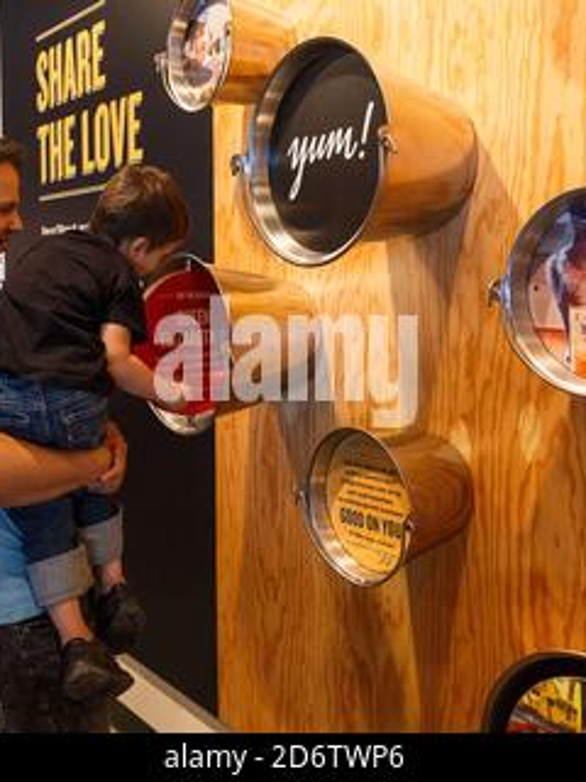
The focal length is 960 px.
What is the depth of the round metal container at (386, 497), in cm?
176.8
